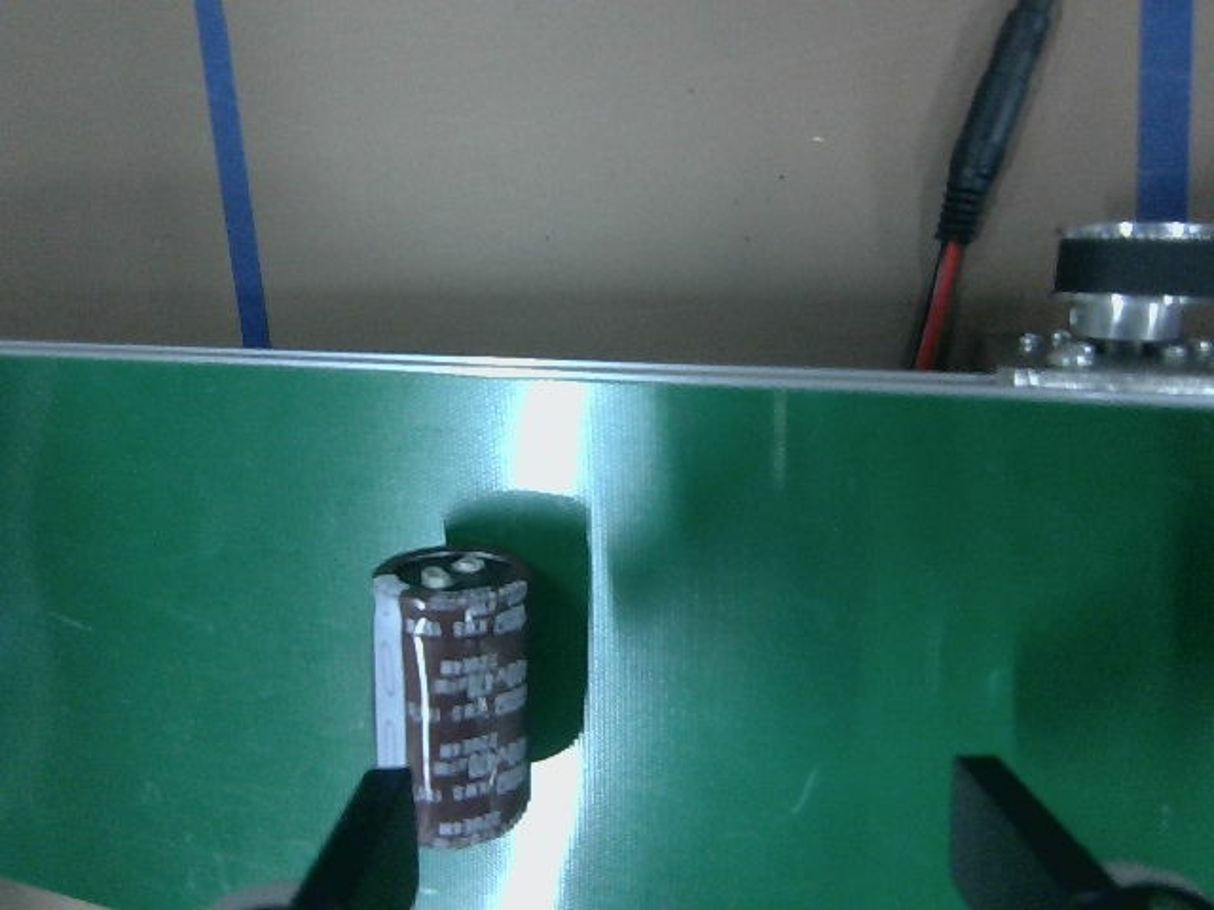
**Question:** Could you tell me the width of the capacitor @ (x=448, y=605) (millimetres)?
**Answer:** 29mm wide.

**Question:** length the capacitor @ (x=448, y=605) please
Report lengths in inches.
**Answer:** It comes to about 2.2in.

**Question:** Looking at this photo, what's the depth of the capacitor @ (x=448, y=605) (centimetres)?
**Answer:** 16.0cm from the camera.

